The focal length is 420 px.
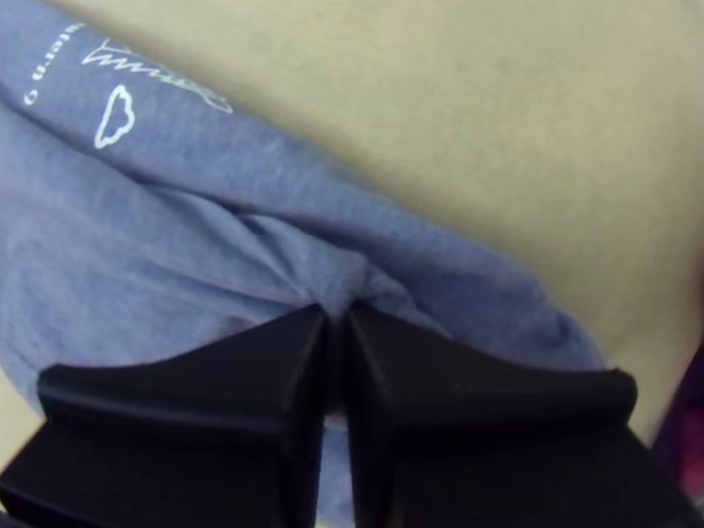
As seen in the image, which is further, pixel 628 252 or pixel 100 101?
pixel 628 252

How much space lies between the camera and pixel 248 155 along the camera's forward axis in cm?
11.8

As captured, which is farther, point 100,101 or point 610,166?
point 610,166

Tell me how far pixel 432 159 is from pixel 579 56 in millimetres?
77

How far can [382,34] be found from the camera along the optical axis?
0.437ft

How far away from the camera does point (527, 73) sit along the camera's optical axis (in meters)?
0.14

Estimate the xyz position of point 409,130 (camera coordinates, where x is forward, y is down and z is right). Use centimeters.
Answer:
(13.8, -4.6, 2.0)

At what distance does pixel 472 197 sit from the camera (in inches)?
5.58

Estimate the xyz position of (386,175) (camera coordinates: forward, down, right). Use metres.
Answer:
(0.141, -0.030, 0.012)

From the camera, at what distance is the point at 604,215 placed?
0.467 feet

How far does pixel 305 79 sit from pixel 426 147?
0.160 ft

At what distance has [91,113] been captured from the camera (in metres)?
0.12

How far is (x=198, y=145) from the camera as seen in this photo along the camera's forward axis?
119 mm

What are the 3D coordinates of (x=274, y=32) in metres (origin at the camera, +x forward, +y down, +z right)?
(0.133, -0.083, -0.028)

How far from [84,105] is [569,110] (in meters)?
0.18

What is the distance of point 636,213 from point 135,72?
0.648 ft

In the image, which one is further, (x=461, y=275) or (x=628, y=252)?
(x=628, y=252)

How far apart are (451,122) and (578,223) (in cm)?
6.3

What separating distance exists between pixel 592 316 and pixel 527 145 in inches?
2.91

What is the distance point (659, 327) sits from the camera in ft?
0.49

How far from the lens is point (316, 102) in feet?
0.45
